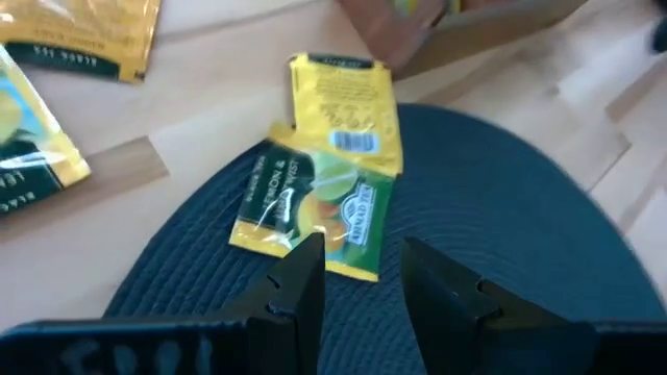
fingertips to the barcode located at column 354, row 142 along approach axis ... 0.094 meters
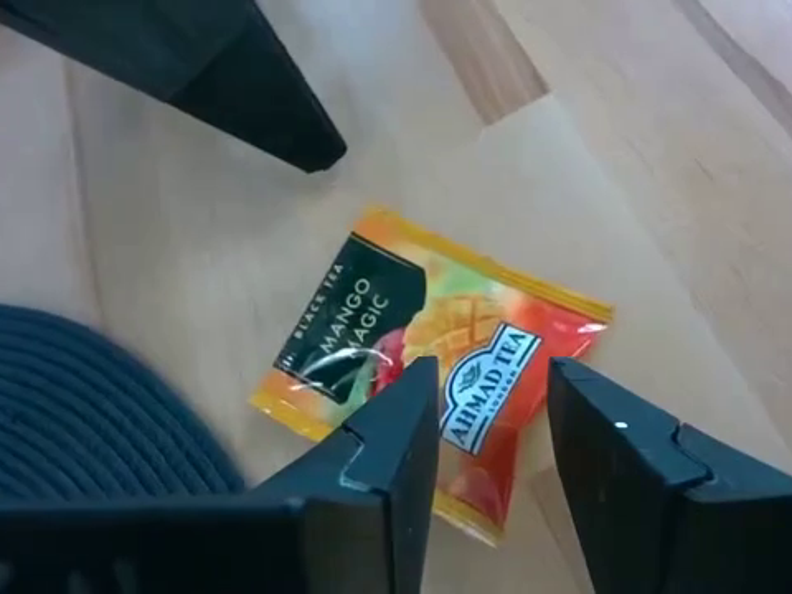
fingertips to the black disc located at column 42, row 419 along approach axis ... 0.039 meters
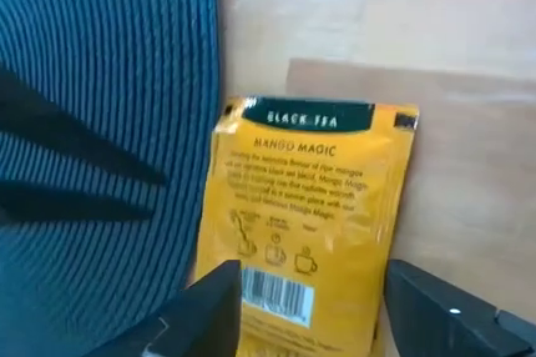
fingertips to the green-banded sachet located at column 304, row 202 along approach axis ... 0.014 meters
